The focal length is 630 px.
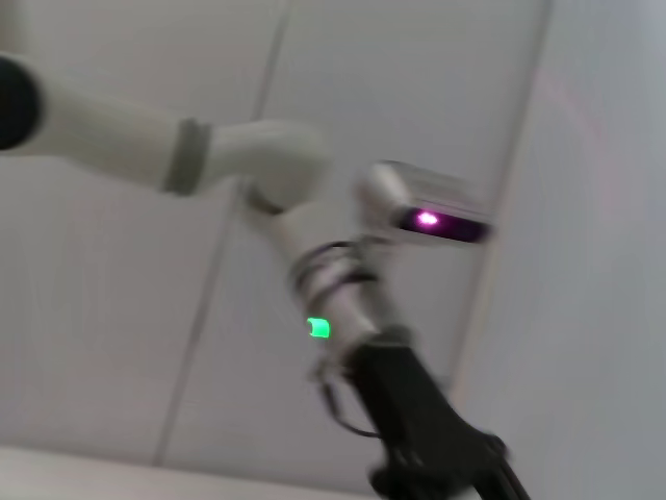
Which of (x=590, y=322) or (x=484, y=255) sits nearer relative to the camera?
(x=590, y=322)

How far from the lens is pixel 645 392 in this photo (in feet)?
1.930

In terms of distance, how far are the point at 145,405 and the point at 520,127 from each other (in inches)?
23.95

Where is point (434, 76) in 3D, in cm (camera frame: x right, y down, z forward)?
(12.6, -23.4, 84.8)

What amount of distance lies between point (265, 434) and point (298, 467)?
0.210ft

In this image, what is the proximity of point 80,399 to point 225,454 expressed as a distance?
0.609 ft

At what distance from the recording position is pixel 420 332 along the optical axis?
871 mm

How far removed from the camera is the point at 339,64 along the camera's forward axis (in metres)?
0.805

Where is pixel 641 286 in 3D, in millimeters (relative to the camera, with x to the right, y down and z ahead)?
(297, 35, 627)

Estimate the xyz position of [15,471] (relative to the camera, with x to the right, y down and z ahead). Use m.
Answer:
(-0.328, 0.222, 0.642)

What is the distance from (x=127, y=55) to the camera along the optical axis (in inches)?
28.52

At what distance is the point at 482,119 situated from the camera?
2.882 ft

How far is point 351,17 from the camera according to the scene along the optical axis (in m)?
0.797

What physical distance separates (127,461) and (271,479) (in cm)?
17.8

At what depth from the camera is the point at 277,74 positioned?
779 mm

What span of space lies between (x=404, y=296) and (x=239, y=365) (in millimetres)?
239

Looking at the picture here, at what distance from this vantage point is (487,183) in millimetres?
890

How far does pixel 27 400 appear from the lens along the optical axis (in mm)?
709

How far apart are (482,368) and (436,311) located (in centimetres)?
10.3
